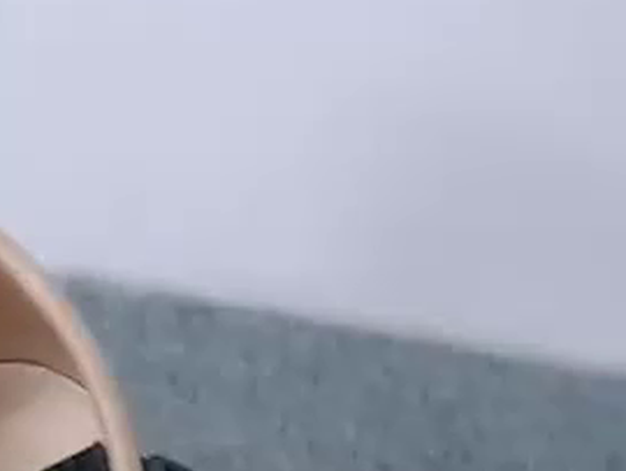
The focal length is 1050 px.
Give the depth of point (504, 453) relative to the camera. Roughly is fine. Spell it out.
Forty-four centimetres.
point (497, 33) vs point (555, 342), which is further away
Point (555, 342).
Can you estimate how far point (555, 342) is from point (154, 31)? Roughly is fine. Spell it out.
Twenty-two centimetres.
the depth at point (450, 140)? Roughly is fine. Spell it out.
Forty-three centimetres.
